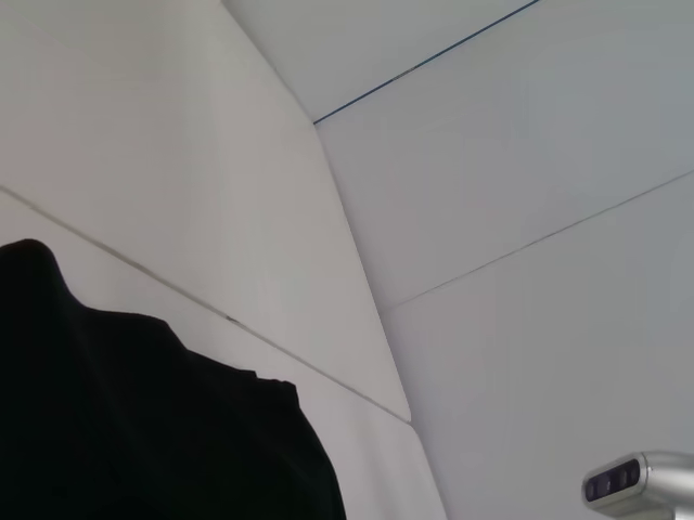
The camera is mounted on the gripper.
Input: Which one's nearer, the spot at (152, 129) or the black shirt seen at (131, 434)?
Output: the black shirt seen at (131, 434)
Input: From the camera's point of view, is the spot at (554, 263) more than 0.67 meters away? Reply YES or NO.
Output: YES
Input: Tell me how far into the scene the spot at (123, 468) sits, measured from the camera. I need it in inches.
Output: 12.8 inches
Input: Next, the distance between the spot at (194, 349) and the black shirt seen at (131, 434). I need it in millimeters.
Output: 110 millimeters
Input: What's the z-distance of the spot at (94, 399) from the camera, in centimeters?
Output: 32.6 centimeters
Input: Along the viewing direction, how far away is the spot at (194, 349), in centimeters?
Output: 44.6 centimeters
